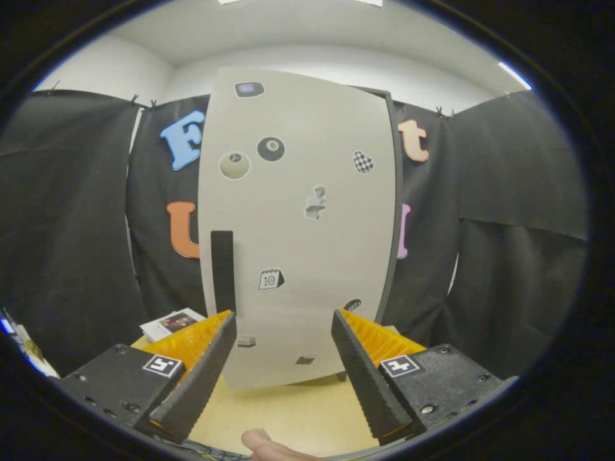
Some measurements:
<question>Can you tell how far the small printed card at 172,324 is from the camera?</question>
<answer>Maybe 61.9 centimeters.</answer>
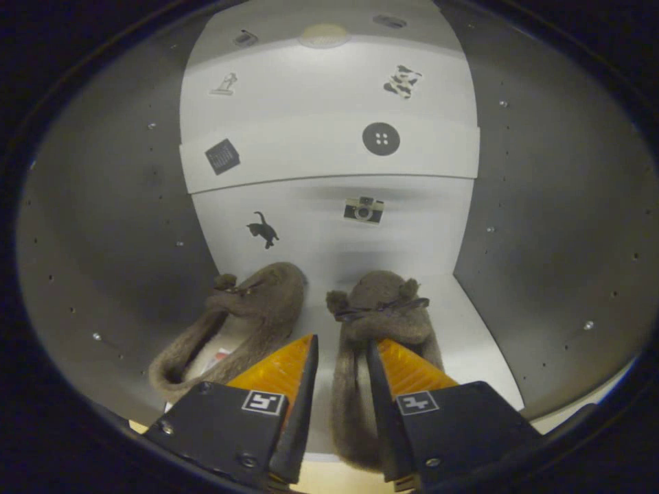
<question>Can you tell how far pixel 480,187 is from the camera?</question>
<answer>Maybe 20.6 centimeters.</answer>
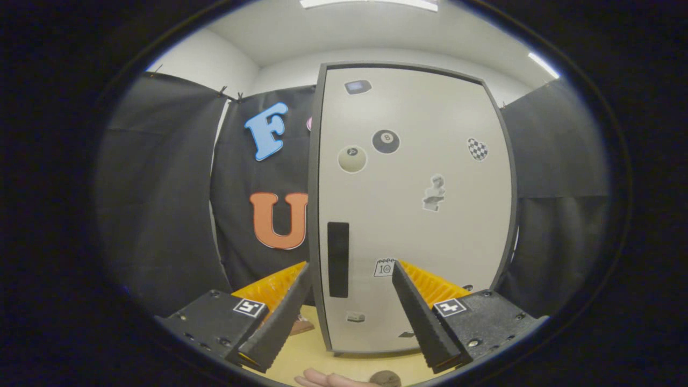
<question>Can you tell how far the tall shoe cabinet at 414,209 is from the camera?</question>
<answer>Maybe 25.4 centimeters.</answer>
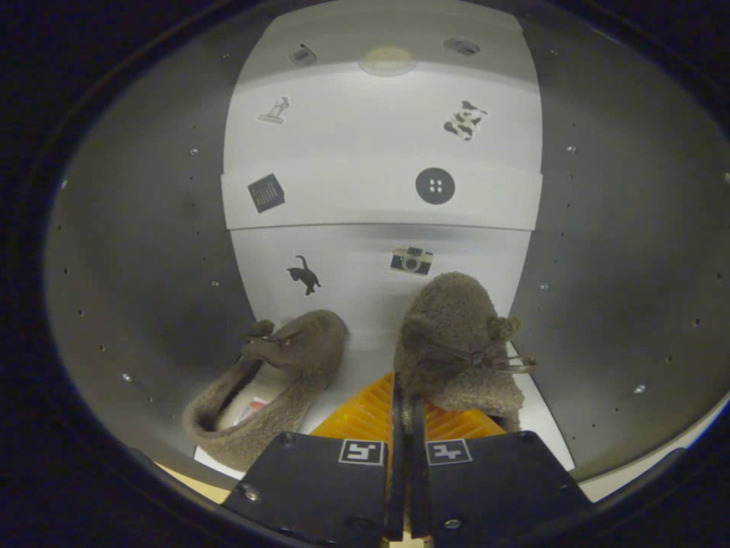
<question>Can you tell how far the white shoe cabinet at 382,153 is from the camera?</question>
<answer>Maybe 20.8 centimeters.</answer>
